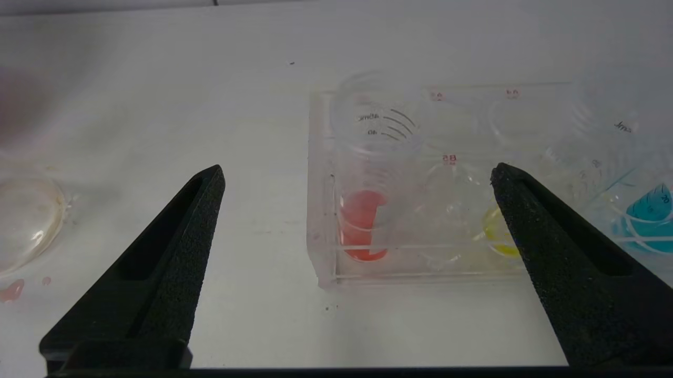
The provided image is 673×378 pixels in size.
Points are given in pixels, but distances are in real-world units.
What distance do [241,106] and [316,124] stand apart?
0.062 m

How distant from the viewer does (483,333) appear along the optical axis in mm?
190

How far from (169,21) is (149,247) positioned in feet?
1.004

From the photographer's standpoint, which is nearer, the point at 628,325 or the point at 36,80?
the point at 628,325

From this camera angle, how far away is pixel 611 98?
25.5 cm

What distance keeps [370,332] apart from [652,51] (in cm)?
31.7

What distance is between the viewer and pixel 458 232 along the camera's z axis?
206 millimetres

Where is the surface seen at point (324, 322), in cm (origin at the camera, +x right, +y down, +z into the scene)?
(-0.5, 7.8, 19.6)

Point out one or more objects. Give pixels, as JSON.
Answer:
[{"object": "slim clear red-tipped test tube", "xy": [363, 210]}, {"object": "clear plastic rack", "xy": [326, 273]}]

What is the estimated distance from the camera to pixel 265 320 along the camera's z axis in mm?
197

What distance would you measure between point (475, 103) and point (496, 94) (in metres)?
0.020

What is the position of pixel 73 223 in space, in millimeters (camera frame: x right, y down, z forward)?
(-177, 25, 228)

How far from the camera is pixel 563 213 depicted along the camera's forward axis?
0.092 metres

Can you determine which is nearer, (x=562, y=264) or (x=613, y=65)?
(x=562, y=264)

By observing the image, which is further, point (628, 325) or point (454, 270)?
point (454, 270)

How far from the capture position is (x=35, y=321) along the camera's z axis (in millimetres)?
202

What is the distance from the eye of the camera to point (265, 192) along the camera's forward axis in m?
0.233

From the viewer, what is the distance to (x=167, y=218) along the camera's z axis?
3.60 inches
